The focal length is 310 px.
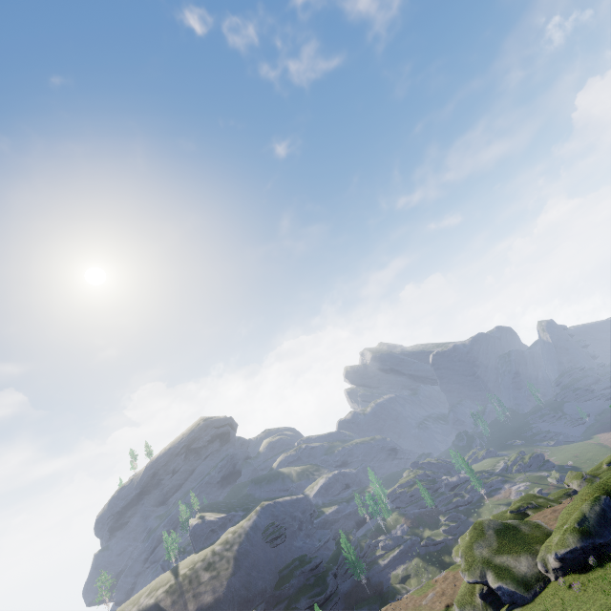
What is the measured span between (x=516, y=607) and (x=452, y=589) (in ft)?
54.9

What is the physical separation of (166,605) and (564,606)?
90943mm

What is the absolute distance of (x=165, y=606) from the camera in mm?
74938

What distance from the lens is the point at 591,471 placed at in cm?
5241

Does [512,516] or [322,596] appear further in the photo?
[322,596]

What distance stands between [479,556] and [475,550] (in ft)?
2.11

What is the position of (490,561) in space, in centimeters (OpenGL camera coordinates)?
(1732, -2403, -2864)

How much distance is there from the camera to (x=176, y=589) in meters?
78.5

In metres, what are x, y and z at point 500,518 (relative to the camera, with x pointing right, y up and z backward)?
(30.36, -33.18, -47.50)

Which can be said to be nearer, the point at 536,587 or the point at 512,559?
the point at 536,587

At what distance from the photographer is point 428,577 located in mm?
78812

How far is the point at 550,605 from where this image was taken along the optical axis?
76.8ft

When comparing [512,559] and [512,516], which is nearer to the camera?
[512,559]

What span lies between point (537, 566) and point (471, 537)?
608 cm

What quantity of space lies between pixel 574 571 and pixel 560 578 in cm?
142

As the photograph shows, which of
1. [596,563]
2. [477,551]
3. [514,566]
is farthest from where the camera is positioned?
[477,551]

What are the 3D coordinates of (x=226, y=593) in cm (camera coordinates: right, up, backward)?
(-1961, -7167, -7606)

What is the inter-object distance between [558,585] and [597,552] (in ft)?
13.4

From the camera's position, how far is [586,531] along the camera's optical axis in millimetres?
24750

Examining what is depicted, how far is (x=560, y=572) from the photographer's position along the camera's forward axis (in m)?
25.1

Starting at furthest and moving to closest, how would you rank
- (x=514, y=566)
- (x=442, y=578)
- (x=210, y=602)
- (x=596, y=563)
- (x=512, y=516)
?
(x=210, y=602), (x=512, y=516), (x=442, y=578), (x=514, y=566), (x=596, y=563)

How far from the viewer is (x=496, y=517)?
48.0m

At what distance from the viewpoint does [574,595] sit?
22.8 metres
